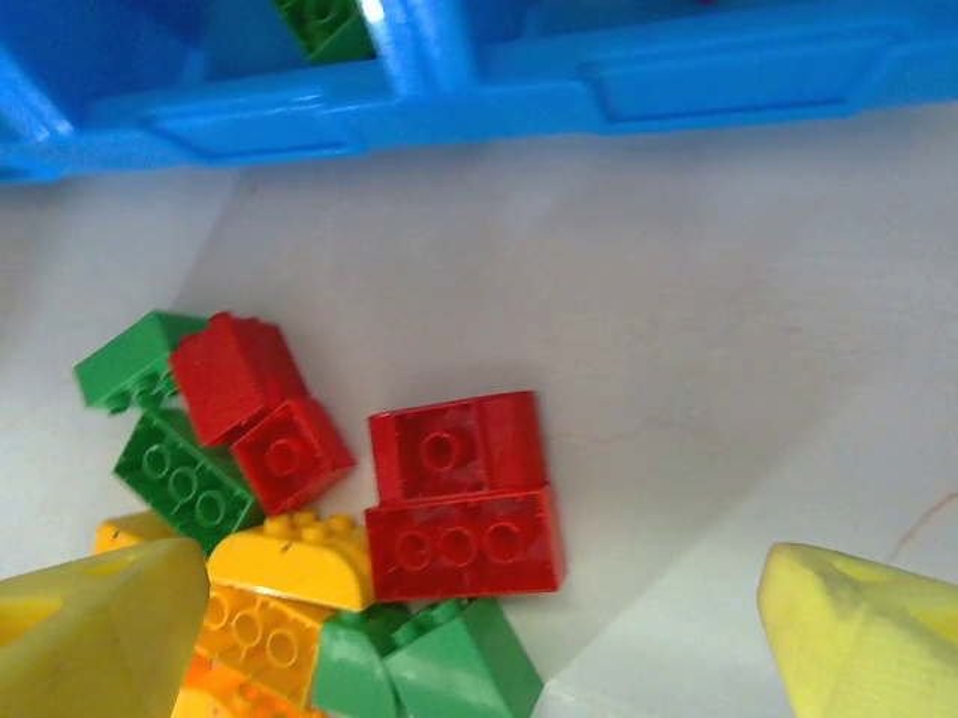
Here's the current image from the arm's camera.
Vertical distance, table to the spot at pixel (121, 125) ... 6 cm.
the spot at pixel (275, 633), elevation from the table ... 2 cm.
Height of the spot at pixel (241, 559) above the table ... 3 cm.
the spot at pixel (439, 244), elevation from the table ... 0 cm.
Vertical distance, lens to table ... 21 cm.
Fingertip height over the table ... 11 cm.
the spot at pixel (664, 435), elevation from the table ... 0 cm.
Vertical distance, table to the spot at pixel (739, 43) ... 6 cm.
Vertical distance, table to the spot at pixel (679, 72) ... 5 cm.
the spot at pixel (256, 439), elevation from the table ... 2 cm.
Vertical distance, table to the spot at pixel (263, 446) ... 2 cm.
